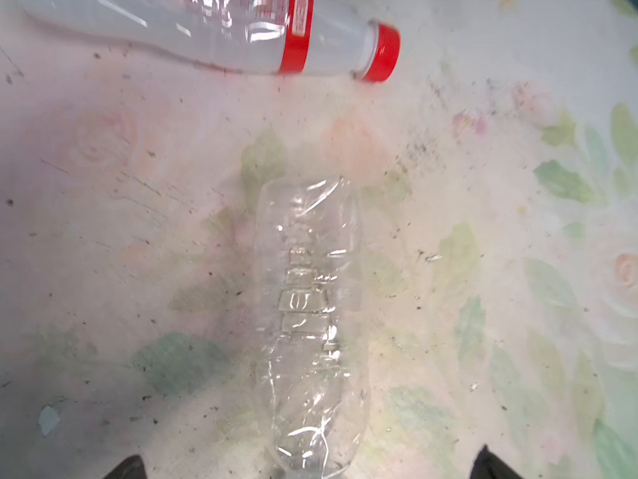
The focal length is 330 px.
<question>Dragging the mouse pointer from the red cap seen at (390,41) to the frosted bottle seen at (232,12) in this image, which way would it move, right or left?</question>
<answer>left</answer>
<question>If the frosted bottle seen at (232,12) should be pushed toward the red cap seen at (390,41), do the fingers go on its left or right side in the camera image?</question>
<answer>left</answer>
